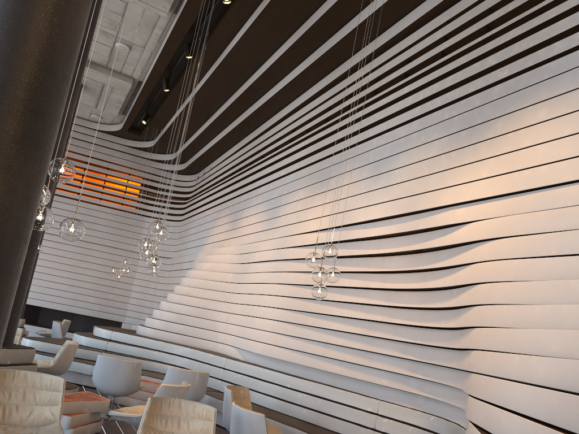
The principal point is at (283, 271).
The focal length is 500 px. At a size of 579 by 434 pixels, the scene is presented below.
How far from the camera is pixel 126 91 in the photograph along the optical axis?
1102 cm

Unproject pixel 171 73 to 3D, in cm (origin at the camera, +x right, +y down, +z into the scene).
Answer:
(-223, -394, 992)

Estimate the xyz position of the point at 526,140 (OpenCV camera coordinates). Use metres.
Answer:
(1.91, -1.02, 3.92)

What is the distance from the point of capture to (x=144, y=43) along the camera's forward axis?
9143mm

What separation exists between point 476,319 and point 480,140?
158 cm

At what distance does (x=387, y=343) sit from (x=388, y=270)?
34.7 inches

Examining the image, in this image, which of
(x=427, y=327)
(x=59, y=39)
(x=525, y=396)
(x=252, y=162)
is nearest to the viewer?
(x=59, y=39)

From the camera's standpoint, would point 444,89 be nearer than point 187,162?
Yes

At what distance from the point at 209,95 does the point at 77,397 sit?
21.9 ft

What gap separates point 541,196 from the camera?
372 cm

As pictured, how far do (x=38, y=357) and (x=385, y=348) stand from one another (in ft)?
18.7

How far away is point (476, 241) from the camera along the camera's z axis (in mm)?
4233

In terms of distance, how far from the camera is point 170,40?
8510 mm

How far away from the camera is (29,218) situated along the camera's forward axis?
187cm

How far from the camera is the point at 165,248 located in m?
13.9

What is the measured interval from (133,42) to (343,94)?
4.51 meters

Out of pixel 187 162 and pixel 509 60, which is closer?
pixel 509 60

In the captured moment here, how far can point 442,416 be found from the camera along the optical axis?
5.25 m

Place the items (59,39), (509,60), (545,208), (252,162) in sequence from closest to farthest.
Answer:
(59,39), (545,208), (509,60), (252,162)

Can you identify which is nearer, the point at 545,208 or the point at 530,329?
the point at 530,329

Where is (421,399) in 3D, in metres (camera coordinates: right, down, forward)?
(1.53, 1.43, 5.55)

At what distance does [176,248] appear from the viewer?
1353 centimetres

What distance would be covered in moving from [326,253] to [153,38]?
6171 mm
